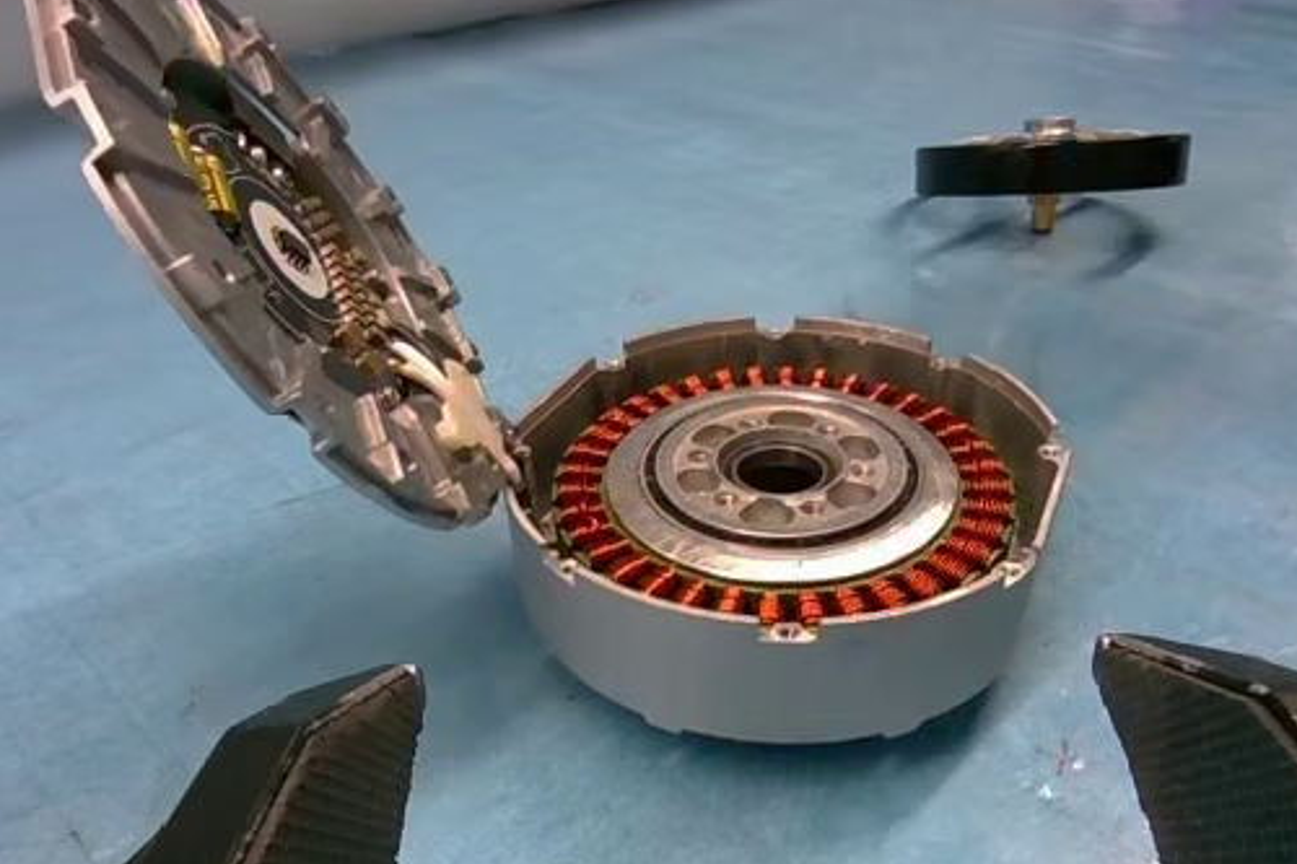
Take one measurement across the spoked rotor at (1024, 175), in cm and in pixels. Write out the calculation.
Physical size ≈ 7.9 cm
Edge pixels: (916, 175), (1186, 175)
Apparent size = 1186 - 916 = 270 px
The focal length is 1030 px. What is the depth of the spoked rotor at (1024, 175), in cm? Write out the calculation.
Depth = focal length * physical size / apparent size = 1030 * 7.9 / 270 = 30.1 cm
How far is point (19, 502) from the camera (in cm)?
21.6
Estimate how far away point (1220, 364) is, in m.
0.255
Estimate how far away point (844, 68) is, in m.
0.467
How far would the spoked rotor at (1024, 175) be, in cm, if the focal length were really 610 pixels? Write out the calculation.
Depth = focal length * physical size / apparent size = 610 * 7.9 / 270 = 17.8 cm
